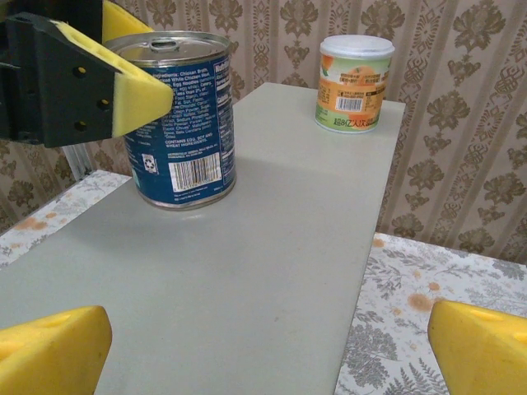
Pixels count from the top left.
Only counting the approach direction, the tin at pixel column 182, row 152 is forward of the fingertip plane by 5.6 inches.
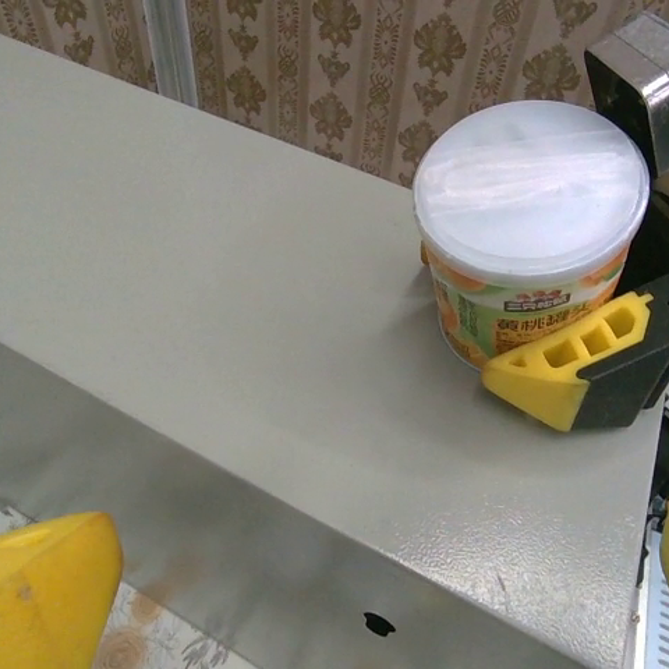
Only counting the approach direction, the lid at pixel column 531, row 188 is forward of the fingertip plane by 4.4 inches.
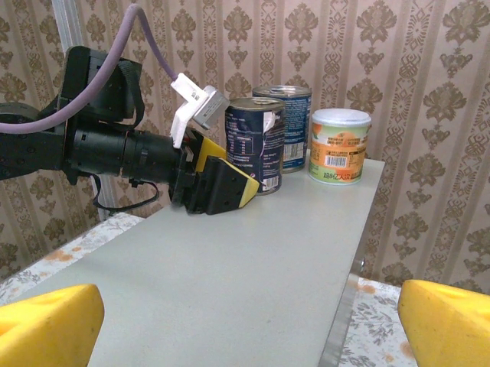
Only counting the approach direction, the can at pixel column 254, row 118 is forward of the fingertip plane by 10.2 inches.
